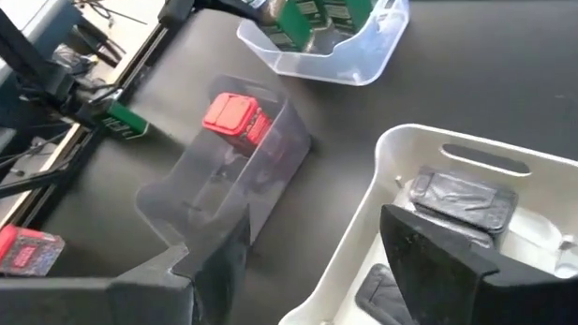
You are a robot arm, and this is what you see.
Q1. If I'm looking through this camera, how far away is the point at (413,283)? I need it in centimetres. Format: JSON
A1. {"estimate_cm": 8.4}

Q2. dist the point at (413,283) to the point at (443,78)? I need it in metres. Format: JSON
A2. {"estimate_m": 0.314}

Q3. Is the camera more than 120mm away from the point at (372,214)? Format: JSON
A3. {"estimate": true}

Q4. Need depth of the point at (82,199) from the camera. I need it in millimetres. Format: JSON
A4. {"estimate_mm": 608}

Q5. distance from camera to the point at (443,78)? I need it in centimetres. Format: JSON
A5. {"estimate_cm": 33.7}

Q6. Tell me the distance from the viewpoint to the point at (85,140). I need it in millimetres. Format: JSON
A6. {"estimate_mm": 683}

